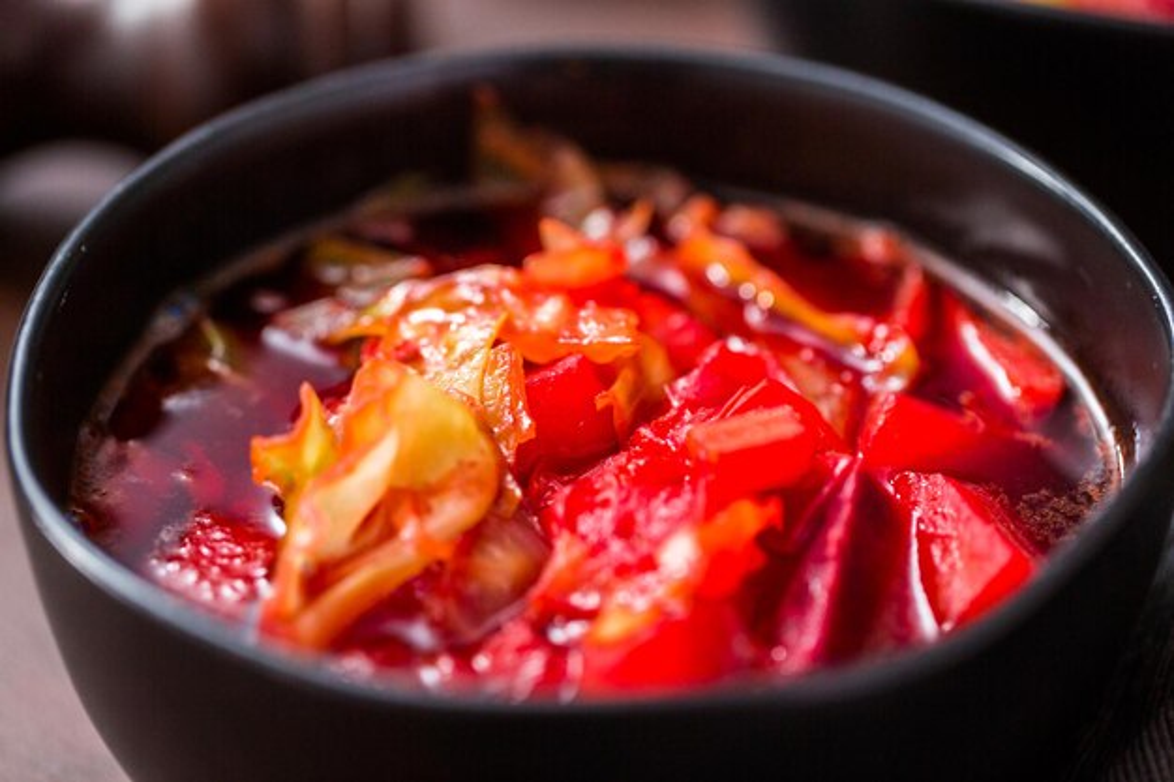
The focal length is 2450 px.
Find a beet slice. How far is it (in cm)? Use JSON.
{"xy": [961, 546], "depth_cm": 28.9}
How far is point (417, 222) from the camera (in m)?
0.39
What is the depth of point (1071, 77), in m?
0.38
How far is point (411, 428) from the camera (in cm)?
28.7
